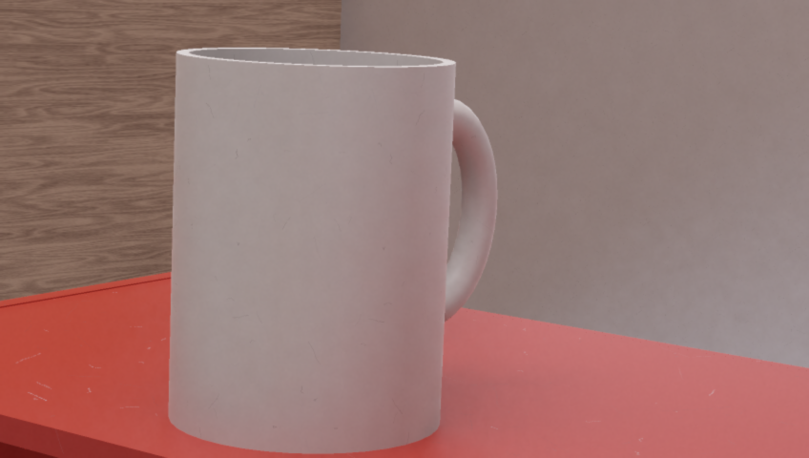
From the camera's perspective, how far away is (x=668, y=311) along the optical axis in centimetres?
359.6

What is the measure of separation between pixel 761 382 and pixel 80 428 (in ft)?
0.66

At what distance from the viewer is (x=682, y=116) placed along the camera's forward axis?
3.54 meters

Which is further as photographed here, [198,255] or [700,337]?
[700,337]

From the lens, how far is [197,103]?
0.44 m

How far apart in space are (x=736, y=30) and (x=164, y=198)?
4.228ft

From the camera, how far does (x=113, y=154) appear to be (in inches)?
151.59

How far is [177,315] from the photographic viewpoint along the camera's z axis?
0.45 metres

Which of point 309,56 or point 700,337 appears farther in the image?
point 700,337

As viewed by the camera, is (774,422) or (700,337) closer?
(774,422)

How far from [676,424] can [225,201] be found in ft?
0.44

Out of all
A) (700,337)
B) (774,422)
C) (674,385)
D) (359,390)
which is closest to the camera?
(359,390)

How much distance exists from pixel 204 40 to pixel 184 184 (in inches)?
140.56

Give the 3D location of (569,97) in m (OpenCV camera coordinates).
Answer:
(0.335, -0.267, 3.743)

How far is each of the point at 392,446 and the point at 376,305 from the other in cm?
3.6

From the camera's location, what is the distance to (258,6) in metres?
4.06

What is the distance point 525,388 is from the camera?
1.682 ft

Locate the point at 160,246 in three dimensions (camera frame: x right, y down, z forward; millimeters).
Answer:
(-526, 38, 3968)

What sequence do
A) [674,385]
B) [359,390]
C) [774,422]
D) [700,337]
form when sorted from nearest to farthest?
[359,390] < [774,422] < [674,385] < [700,337]

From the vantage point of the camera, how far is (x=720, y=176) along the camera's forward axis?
348.0cm

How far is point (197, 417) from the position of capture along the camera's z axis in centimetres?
44.7

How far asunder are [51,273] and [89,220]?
0.451 feet

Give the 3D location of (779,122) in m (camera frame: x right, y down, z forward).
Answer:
(0.689, -0.195, 3.374)
